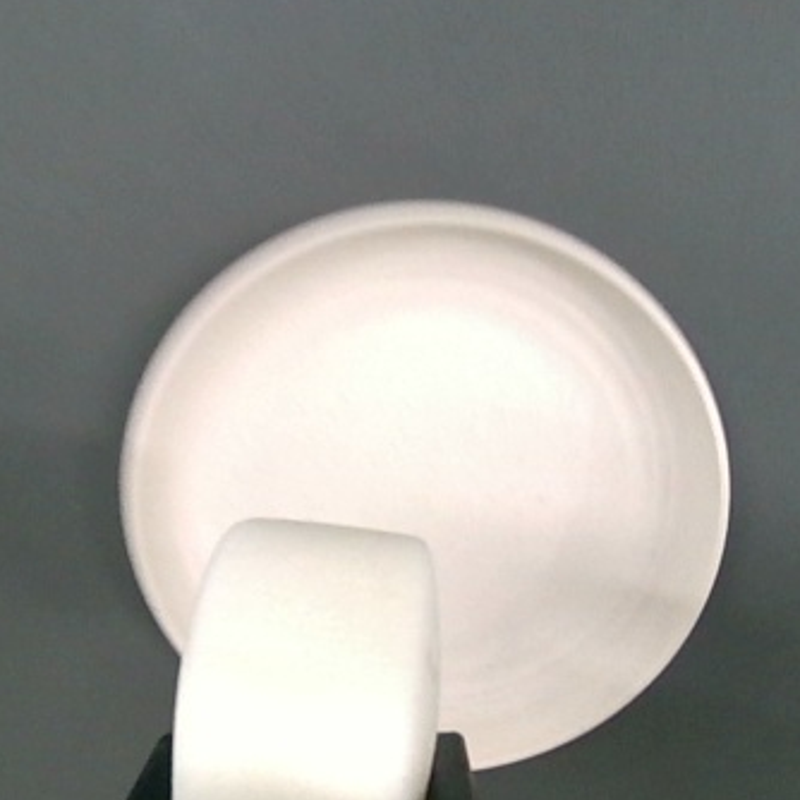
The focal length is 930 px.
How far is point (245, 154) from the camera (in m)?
0.299
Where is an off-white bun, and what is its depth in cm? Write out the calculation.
Position in the image: (310, 717)
Endpoints: (175, 705), (437, 732)
Span in the image = sqrt((437 - 175)^2 + (732 - 705)^2) = 263 px
Physical span ≈ 3.8 cm
Distance = focal length * physical span / span in the image = 930 * 3.8 / 263 = 13.4 cm
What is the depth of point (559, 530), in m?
0.329
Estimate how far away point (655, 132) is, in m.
0.291
